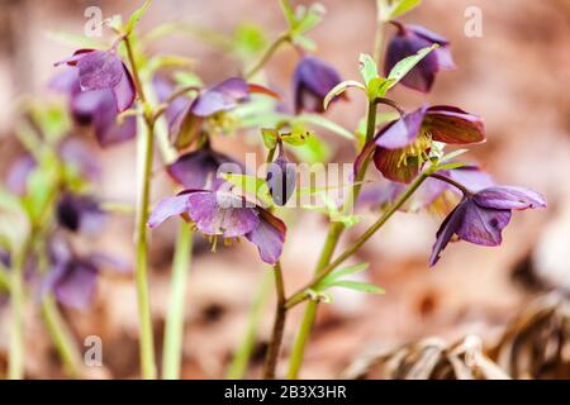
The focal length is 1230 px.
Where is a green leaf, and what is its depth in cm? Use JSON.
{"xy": [355, 286], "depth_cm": 45.7}
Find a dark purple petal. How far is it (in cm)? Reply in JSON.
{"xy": [509, 199], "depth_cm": 43.5}
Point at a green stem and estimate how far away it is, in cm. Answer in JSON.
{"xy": [143, 228], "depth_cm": 49.2}
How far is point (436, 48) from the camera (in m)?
0.480
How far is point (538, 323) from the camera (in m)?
0.574
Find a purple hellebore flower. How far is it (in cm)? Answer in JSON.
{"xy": [226, 219], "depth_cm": 43.0}
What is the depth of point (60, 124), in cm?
66.3
